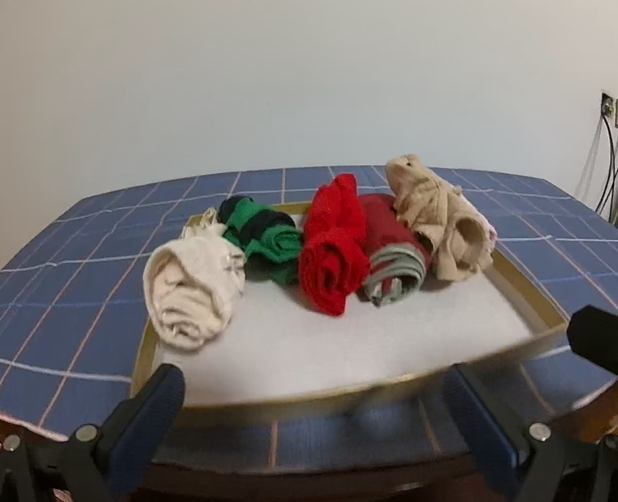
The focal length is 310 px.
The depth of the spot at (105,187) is 24.2 inches.
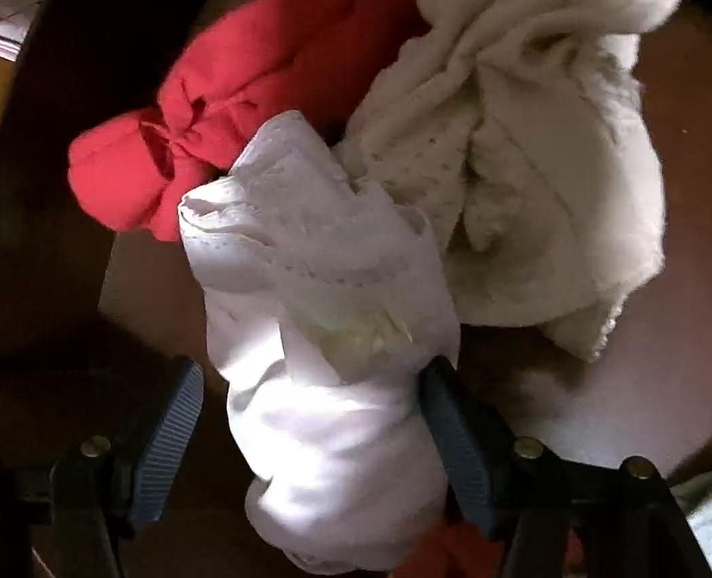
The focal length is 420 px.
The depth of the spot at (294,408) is 3.8 inches.
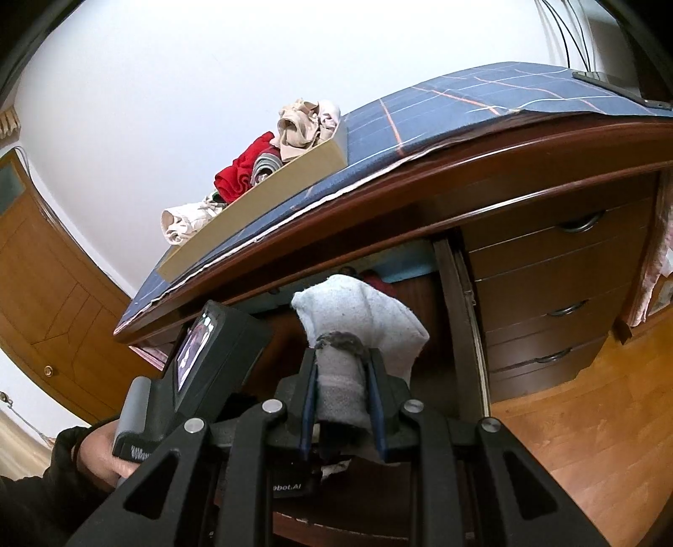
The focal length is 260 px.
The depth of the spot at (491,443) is 2.3 inches.
